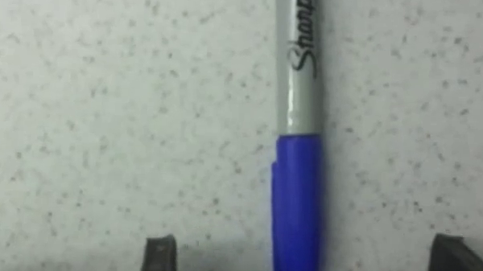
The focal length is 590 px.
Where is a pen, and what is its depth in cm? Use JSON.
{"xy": [299, 98], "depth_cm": 17.2}
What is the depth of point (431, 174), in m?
0.17
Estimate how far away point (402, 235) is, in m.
0.17
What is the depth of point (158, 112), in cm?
18.0
